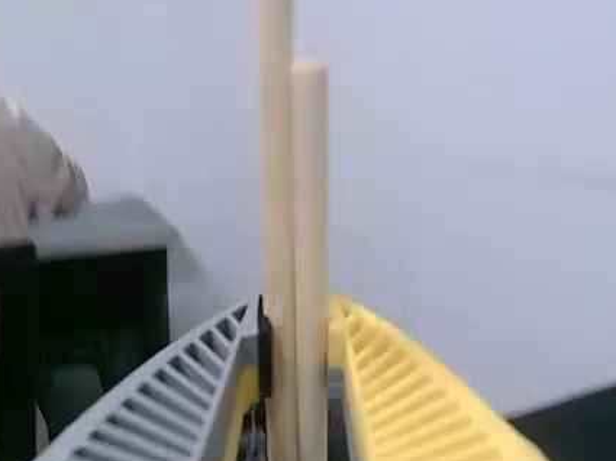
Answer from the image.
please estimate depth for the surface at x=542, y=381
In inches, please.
Roughly 35.6 in

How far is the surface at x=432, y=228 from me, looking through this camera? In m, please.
Roughly 1.040 m

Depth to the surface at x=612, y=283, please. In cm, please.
Roughly 79.3 cm

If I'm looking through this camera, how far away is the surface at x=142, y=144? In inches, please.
Roughly 67.2 in

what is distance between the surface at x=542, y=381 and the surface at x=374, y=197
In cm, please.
Roughly 41.7 cm

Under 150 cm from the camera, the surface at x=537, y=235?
Yes

